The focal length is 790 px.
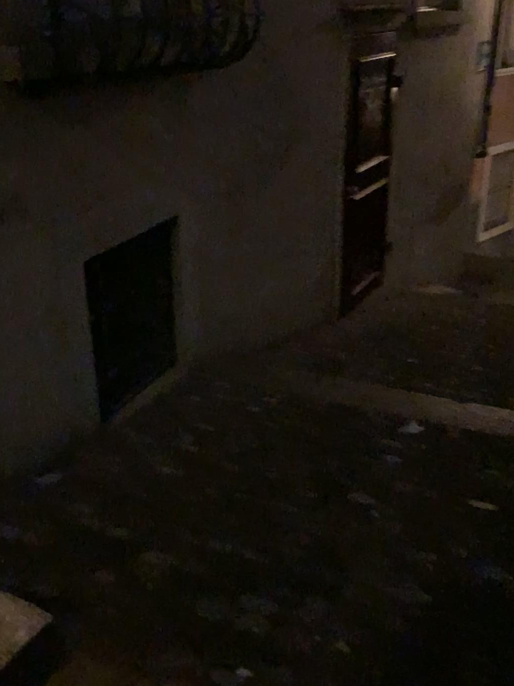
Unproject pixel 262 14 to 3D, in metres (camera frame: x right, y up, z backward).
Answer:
(0.03, 1.69, -4.07)

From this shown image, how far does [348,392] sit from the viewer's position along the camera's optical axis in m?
3.78

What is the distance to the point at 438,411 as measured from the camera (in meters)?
3.56

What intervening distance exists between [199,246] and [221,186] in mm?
344

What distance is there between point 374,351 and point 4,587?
115 inches

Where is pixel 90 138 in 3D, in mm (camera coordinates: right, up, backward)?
(-604, 742, -2890)

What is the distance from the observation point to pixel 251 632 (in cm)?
198

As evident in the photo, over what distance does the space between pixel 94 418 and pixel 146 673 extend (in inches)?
61.1

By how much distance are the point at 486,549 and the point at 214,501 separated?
89 cm

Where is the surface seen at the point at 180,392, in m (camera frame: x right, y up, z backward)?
(-0.36, -0.23, -3.70)

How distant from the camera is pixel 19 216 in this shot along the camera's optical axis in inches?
102

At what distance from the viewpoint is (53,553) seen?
2246mm

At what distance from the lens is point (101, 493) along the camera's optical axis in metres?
2.65

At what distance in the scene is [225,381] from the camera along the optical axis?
3.87 meters

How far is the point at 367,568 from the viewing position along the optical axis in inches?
89.9

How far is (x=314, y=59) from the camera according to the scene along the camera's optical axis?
4.87 metres
